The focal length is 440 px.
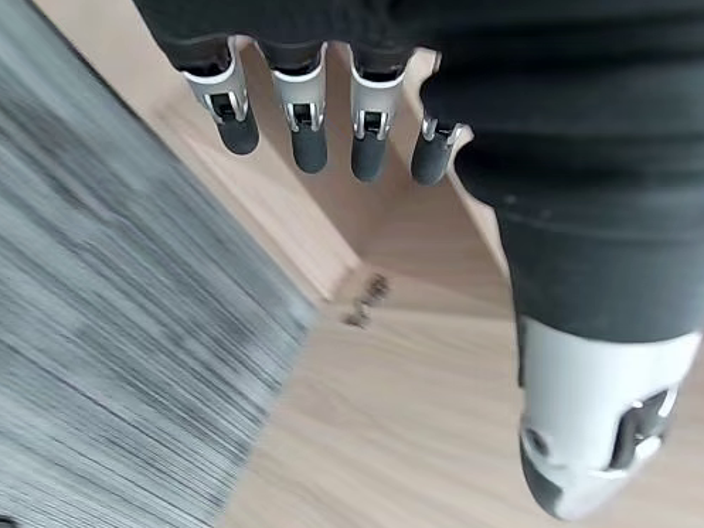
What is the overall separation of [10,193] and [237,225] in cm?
30.9

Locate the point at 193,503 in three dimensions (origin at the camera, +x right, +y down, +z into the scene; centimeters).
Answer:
(-25.6, 38.7, 69.5)

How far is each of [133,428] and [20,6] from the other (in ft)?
1.891

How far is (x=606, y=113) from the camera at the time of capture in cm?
5.1

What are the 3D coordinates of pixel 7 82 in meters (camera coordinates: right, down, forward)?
(-0.423, -0.222, 0.540)

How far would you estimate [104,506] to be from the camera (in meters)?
0.609

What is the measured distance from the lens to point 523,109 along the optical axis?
0.185 ft

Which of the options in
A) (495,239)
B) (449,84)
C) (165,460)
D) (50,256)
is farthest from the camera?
(165,460)

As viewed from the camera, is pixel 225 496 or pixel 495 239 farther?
pixel 225 496

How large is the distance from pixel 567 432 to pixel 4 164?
67.2cm

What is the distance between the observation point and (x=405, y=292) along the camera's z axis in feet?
2.242

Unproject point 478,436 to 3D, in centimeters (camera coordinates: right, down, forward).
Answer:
(13.8, 19.0, 48.5)

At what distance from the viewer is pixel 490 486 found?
0.448 metres

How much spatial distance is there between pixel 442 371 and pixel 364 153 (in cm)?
43.3

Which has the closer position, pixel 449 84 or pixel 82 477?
pixel 449 84

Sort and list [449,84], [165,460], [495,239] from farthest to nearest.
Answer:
1. [165,460]
2. [495,239]
3. [449,84]

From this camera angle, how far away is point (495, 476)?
1.483 feet

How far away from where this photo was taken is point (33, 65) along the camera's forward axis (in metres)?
0.558

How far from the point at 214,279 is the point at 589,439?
2.289 ft

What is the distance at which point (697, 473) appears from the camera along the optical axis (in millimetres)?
361

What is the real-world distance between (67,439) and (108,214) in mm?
312

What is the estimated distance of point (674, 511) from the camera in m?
0.356
